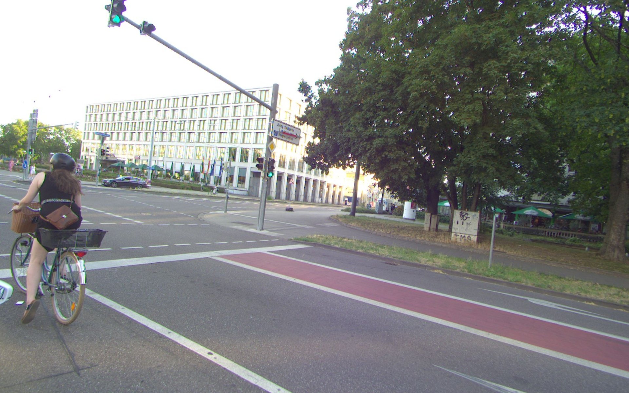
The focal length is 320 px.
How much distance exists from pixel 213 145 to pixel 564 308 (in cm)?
7770

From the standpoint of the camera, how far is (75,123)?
31024 millimetres

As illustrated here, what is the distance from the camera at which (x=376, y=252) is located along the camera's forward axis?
37.0 ft

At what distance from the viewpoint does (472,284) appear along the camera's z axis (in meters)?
8.40

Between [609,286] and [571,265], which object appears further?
[571,265]

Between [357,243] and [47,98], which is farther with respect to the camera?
[47,98]

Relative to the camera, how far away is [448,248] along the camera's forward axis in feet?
48.3

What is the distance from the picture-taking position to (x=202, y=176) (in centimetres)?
7845

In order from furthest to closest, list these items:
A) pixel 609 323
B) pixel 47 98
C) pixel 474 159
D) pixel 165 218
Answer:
1. pixel 47 98
2. pixel 165 218
3. pixel 474 159
4. pixel 609 323

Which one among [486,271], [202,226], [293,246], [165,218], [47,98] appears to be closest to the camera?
[486,271]

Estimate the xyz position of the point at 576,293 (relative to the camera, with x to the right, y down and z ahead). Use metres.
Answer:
(6.64, 2.16, 8.23)

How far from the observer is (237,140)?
73058 millimetres

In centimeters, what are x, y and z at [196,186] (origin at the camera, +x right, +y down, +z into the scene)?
(-2341, -356, 6335)

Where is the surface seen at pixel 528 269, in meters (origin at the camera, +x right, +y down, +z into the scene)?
(7.56, 2.20, 11.49)

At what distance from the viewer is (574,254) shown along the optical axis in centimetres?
1489

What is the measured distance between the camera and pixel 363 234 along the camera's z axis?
55.3 feet

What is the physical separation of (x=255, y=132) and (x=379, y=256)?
63.5 m

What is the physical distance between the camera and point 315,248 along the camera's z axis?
11608mm

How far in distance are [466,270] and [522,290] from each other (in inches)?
62.1

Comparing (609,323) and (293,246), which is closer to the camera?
(609,323)

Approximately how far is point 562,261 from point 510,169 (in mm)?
4434

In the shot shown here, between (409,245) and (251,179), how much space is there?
59.7m

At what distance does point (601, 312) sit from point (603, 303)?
3.23 ft
